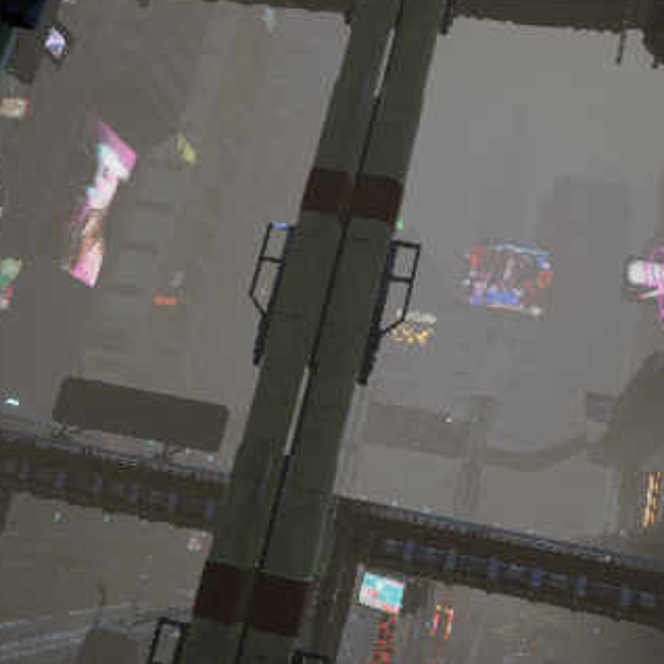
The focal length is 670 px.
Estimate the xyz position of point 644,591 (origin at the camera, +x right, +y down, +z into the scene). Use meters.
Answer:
(9.57, 7.99, 18.49)

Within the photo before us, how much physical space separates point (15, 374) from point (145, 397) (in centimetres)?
3647

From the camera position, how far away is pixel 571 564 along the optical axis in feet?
61.0

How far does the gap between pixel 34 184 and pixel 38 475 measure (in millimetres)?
45824

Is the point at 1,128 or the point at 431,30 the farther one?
the point at 1,128

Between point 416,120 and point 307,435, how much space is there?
7850 millimetres

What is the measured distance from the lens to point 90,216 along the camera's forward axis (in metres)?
73.8

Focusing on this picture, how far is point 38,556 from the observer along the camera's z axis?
165 feet

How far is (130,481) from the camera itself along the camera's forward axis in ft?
77.9

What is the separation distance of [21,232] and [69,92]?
13.5 meters

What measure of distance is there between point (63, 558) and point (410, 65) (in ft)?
149

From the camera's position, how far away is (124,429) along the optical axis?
99.5 feet

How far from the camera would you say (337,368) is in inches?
575

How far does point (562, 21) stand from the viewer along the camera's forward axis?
895 inches

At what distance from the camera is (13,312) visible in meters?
61.2

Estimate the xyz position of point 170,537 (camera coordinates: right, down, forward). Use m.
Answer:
(-14.87, 20.14, 66.77)

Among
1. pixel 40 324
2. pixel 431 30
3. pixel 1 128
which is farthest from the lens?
pixel 40 324

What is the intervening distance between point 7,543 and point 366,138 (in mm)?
41926

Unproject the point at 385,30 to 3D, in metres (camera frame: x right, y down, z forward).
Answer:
(1.51, -7.39, 17.31)

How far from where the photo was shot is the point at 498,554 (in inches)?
766

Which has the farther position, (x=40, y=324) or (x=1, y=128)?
(x=40, y=324)

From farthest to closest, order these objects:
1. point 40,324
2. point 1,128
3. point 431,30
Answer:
1. point 40,324
2. point 1,128
3. point 431,30
